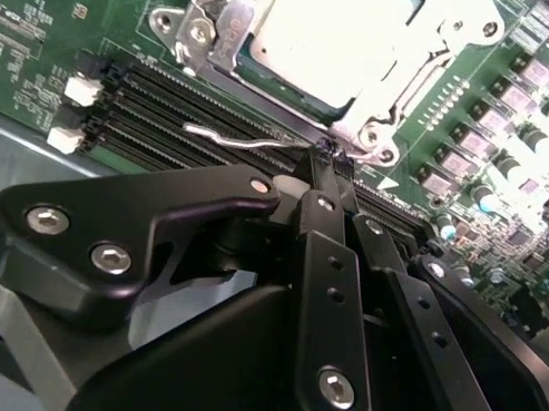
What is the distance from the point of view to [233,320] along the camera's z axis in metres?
0.077

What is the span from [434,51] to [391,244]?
71 millimetres

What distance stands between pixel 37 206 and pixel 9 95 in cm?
11.5

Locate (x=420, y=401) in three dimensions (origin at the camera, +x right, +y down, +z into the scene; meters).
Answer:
(0.024, 0.033, 0.073)

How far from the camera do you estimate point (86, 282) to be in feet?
0.217

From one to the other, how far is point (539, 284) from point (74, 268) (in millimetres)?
209

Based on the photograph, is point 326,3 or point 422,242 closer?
point 326,3

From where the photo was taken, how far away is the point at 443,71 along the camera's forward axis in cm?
14.7

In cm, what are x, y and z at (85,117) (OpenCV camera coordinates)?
(-6.5, -3.0, 15.2)

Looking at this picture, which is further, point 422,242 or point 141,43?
point 422,242

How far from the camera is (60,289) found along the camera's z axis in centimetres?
6.7

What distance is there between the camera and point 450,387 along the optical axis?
2.84 inches

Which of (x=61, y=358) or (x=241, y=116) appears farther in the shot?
(x=241, y=116)

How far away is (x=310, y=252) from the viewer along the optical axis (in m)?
0.093

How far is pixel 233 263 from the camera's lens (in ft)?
0.360

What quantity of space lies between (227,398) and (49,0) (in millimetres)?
143

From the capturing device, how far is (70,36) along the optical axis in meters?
0.152

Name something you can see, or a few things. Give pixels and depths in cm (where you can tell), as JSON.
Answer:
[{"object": "cpu cover", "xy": [404, 103], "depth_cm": 15.4}, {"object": "thin wire locking lever", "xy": [238, 143]}]
